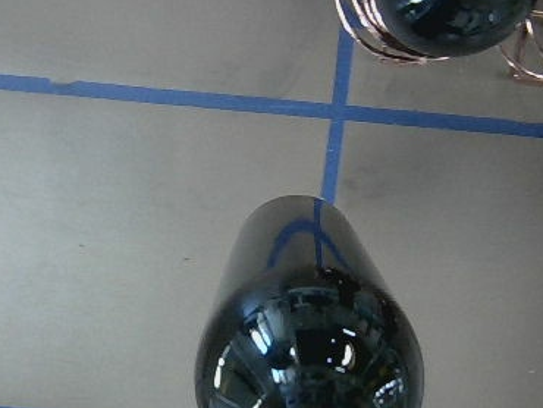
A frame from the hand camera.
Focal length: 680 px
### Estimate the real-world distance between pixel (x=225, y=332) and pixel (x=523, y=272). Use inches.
Estimated: 13.2 inches.

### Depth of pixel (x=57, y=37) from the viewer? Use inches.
The camera is 17.5 inches from pixel (x=57, y=37).

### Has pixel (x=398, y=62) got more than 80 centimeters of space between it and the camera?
No.

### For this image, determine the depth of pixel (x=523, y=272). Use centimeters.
The camera is 47.5 centimeters from pixel (x=523, y=272).

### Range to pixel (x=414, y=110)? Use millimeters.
Around 453 millimeters.

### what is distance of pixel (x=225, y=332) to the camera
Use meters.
I'd estimate 0.198 meters.

